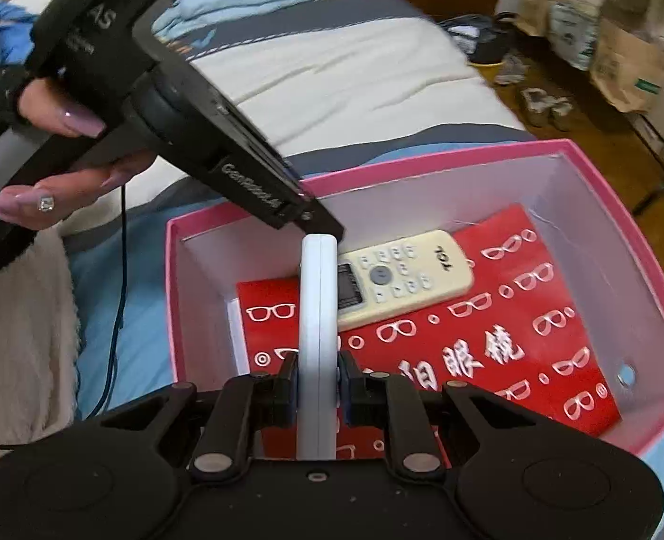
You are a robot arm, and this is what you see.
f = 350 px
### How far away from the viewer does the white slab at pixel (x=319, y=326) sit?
The depth is 13.5 centimetres.

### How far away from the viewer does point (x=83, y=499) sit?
The depth is 3.7 centimetres.

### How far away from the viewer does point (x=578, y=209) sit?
The depth is 22.8 centimetres.

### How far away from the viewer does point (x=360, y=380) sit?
The depth is 10.0 centimetres.

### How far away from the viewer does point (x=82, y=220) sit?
The depth is 32.0 centimetres.

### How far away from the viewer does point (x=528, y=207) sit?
The depth is 28.0 centimetres.

